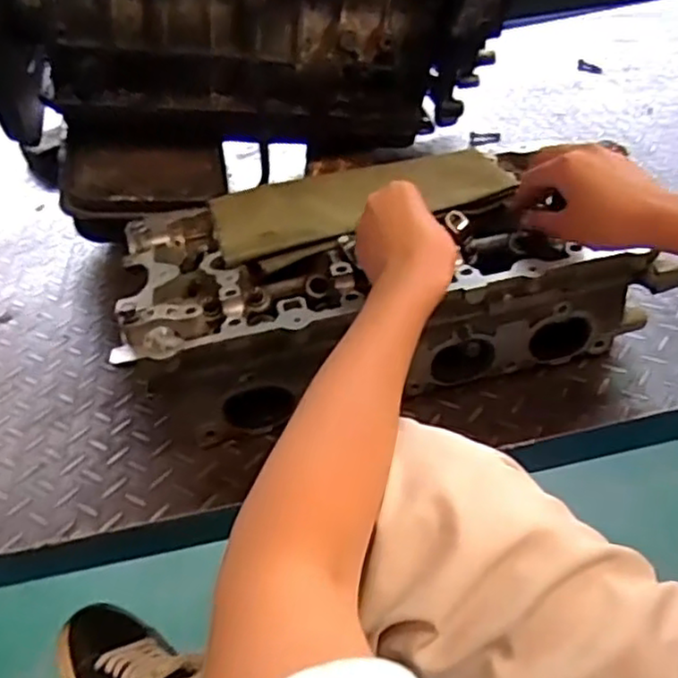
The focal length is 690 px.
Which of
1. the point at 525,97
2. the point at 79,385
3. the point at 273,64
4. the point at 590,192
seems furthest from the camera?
the point at 525,97

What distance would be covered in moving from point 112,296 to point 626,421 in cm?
58.9

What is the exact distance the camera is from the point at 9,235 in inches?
38.44

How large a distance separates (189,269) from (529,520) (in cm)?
40.9

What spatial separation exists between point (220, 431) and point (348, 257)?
18.8 centimetres

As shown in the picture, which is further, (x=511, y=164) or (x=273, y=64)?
(x=273, y=64)

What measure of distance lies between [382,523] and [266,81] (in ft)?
2.239

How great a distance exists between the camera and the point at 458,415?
0.603 metres

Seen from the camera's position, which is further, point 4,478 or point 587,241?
point 4,478

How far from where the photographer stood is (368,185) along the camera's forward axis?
67.7cm

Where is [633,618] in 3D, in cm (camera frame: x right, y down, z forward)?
(14.7, 14.0, 33.8)

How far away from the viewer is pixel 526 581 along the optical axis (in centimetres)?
32.0

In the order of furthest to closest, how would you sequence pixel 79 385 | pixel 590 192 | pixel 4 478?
pixel 79 385 > pixel 4 478 > pixel 590 192

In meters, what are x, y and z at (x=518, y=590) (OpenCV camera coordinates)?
(0.084, 0.118, 0.319)

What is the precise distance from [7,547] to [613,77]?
115.1 centimetres

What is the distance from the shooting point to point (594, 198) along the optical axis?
50.8cm

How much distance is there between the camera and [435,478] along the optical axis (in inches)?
13.65

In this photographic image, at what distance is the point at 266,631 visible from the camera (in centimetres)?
27.1

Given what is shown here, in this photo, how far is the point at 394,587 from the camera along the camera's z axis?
32.0cm

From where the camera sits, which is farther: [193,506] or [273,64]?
[273,64]

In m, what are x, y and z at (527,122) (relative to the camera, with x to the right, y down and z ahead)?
(0.295, -0.339, 1.082)

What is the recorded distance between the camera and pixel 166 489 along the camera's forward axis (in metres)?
0.577

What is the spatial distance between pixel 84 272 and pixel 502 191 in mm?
529
